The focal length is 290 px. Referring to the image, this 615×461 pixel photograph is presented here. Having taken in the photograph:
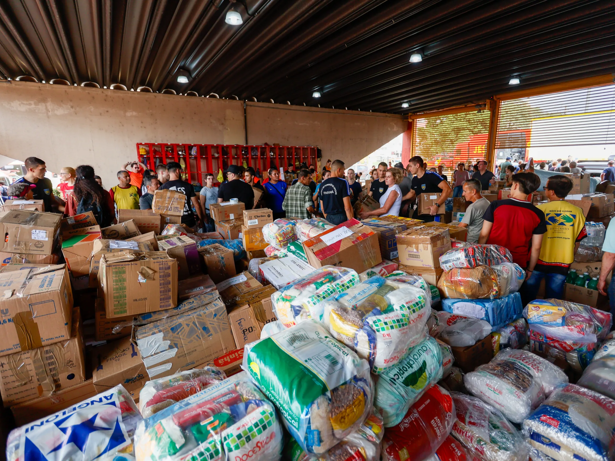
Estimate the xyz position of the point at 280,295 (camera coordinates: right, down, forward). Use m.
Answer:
(-0.14, 0.34, 1.54)

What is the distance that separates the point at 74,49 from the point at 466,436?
7.97 metres

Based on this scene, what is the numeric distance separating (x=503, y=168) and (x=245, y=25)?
8635 mm

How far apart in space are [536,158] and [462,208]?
460 cm

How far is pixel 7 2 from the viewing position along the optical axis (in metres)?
4.10

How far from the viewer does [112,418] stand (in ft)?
3.56

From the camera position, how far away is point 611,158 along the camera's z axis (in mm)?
7433

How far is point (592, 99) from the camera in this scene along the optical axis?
7532mm

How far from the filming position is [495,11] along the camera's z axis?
3.95m

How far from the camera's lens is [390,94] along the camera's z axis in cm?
925

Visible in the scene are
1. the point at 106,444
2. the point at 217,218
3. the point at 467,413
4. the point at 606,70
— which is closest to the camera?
the point at 106,444

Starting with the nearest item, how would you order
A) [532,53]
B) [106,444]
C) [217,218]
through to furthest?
[106,444]
[217,218]
[532,53]

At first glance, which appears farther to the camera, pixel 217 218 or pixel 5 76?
pixel 5 76

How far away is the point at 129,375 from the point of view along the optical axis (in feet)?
5.79

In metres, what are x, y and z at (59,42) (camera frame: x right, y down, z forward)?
(-4.33, -3.29, 5.38)

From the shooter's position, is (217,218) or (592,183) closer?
(217,218)

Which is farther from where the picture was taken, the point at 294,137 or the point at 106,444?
the point at 294,137

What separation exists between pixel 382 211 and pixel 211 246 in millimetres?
2364

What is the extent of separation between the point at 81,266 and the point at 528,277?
365 cm

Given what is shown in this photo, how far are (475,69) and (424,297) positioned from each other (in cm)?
751

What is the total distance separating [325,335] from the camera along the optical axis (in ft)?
3.92

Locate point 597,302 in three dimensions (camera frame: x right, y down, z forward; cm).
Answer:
(295, 73, 283)

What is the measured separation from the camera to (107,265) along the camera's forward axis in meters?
1.77
